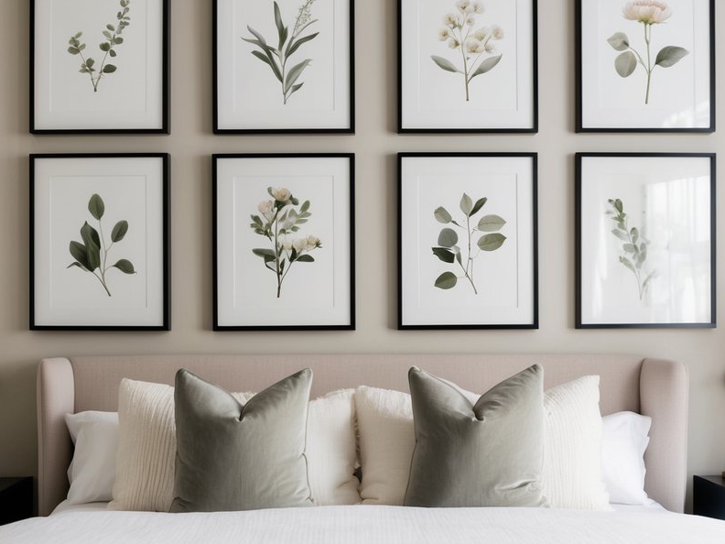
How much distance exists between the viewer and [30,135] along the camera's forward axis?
3.02 m

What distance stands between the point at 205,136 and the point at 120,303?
70 centimetres

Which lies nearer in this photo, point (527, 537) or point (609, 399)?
point (527, 537)

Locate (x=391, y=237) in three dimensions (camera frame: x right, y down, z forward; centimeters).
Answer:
(11, -13, 302)

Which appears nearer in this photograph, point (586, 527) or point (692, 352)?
point (586, 527)

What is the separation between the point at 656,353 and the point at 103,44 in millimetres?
2373

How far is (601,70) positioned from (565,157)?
1.15 ft

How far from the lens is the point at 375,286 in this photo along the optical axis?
9.87ft

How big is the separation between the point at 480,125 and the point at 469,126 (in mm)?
42

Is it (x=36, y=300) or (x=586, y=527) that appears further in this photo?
(x=36, y=300)

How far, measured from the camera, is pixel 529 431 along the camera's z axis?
7.57ft

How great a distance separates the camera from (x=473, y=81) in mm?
3028

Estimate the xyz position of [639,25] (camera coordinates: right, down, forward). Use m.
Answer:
(1.04, -0.93, 3.05)

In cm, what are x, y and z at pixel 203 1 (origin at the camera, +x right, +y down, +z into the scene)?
(-60, -102, 305)

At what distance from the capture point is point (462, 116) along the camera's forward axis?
119 inches

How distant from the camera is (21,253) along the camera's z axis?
3.01m

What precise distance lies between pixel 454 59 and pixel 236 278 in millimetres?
1154

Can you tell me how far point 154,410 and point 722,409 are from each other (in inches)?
81.4

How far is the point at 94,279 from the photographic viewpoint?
2.98 metres

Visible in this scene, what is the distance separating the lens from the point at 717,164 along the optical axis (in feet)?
10.0

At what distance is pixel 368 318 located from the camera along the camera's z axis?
3005 mm
